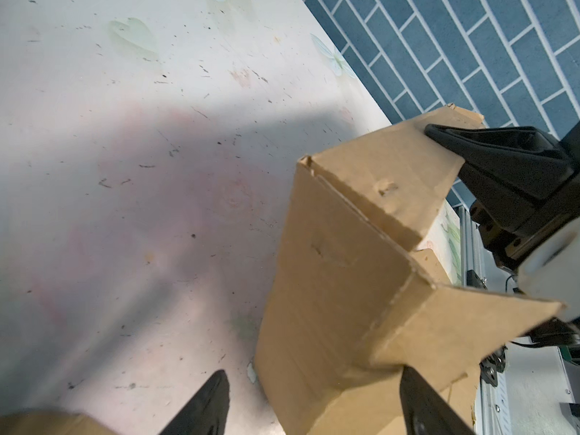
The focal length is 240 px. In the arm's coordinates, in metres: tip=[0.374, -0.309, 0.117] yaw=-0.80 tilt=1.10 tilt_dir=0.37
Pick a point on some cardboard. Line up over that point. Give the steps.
Cardboard: pixel (361, 313)
Going straight down, the gripper lands at: (216, 380)
Offset right in the picture ≈ -0.001 m
Offset up in the picture ≈ 0.018 m
Picture right, in the arm's axes = (cos(yaw), sin(yaw)) = (cos(-0.80), sin(-0.80)) = (0.697, -0.717)
Picture up, in the arm's axes = (-sin(yaw), cos(yaw)) = (0.717, 0.697)
Move = offset right × picture right + offset up × picture up = -0.001 × (0.697, -0.717) + 0.018 × (0.717, 0.697) = (0.012, 0.013) m
Goal = tip + move = (0.374, -0.309) + (0.012, 0.013) = (0.386, -0.296) m
Distance to move = √(0.012² + 0.013²) = 0.018 m
Lined up to begin with (within 0.02 m)? 0.018 < 0.02, so yes
